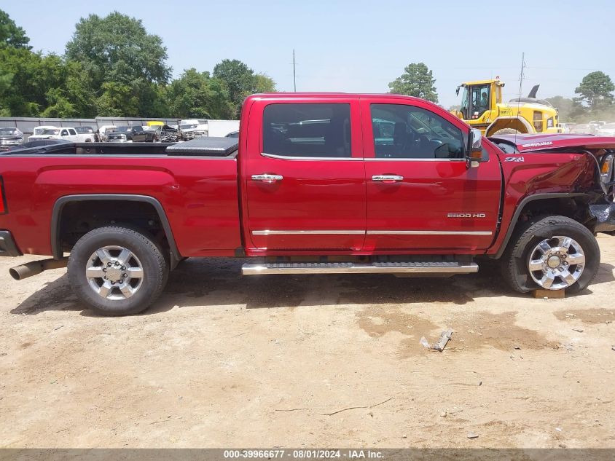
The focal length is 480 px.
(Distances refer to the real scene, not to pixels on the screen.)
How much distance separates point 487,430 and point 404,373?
2.56 feet

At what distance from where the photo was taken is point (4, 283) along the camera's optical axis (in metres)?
5.76

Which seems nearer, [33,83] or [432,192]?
[432,192]

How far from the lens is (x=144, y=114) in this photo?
61.6 m

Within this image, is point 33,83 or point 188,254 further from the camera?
point 33,83

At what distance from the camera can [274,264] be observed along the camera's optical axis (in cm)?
462

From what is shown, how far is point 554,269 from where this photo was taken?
190 inches

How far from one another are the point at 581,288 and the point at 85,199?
496cm

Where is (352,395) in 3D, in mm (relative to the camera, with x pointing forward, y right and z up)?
(3272, 308, -1133)

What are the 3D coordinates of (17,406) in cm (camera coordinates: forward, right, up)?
(323, -197, -120)

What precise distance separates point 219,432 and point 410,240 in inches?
102

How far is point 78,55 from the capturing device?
6307 cm

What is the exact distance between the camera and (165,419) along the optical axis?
305 cm

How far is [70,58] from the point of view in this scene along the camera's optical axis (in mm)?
64225

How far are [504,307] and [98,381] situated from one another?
12.2 ft

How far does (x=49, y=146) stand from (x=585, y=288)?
6.03 m

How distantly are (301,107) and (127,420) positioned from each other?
118 inches

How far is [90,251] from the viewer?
14.7ft

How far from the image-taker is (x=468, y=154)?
4403 millimetres

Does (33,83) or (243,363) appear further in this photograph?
(33,83)

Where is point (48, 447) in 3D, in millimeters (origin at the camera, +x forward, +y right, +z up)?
(2804, -1528, -1281)

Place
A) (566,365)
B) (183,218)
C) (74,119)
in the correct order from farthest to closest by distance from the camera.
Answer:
(74,119) > (183,218) > (566,365)

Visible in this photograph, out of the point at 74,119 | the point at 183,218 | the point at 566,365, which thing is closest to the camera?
the point at 566,365
